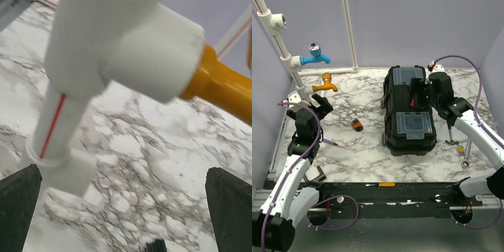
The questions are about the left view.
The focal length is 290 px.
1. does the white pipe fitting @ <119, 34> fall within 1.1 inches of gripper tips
no
